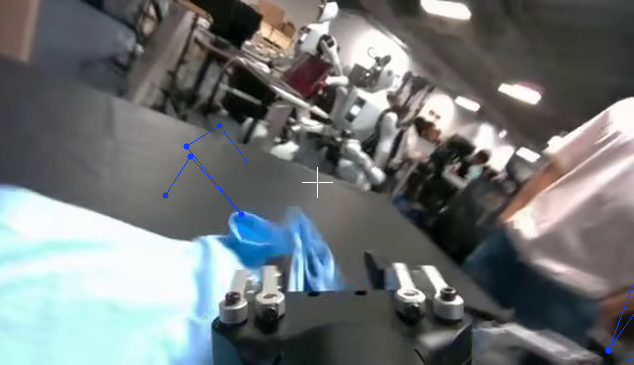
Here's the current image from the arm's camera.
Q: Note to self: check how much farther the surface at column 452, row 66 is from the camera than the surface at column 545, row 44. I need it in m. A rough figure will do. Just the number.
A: 1.1
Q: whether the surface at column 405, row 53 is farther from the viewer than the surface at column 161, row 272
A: Yes.
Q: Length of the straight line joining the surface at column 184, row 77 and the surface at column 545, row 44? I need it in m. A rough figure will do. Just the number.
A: 5.4
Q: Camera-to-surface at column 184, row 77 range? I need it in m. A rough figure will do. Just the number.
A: 2.3
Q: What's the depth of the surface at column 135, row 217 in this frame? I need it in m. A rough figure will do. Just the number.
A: 0.3
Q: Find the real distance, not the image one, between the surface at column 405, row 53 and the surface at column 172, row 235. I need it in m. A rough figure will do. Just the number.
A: 7.0
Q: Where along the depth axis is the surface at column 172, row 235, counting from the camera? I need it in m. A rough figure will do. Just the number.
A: 0.3
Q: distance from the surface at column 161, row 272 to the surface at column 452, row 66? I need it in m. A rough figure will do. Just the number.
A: 6.7
